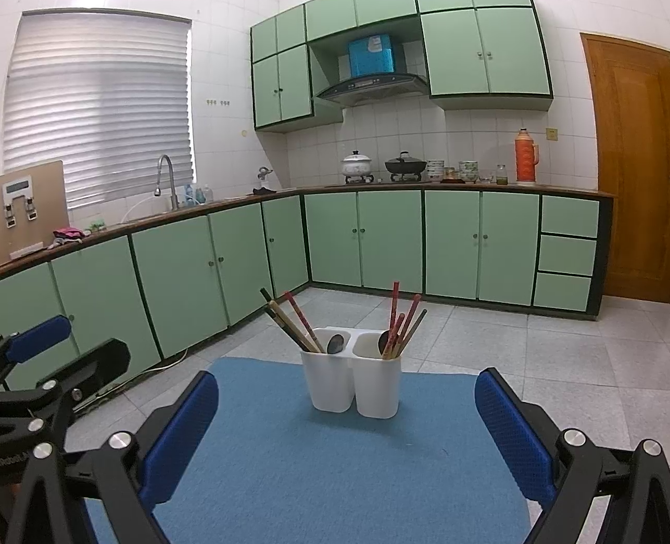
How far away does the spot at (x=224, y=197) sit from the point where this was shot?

Around 2.39 m.

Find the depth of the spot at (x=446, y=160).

Roughly 2.24 m from the viewpoint.

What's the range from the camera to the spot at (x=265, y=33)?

Around 2.19 m.

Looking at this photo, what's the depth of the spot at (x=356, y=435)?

Approximately 0.43 m.

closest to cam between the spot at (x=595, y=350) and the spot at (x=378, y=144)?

The spot at (x=595, y=350) is the nearer one.

